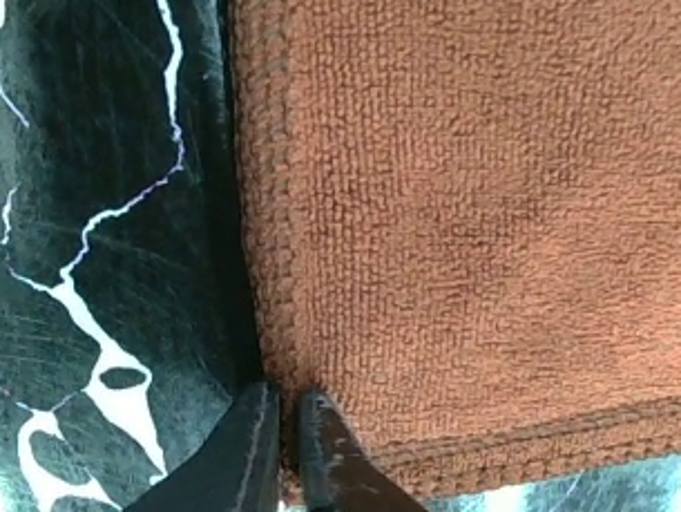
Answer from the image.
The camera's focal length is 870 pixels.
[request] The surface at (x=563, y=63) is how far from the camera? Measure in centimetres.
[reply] Around 13.6 centimetres.
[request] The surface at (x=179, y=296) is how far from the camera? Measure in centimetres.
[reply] Around 13.8 centimetres.
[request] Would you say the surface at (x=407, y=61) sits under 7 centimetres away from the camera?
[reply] No.
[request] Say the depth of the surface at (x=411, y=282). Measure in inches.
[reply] Around 5.7 inches.
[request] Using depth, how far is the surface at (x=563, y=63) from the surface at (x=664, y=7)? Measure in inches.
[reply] Around 0.7 inches.
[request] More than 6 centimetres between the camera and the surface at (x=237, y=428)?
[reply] Yes.
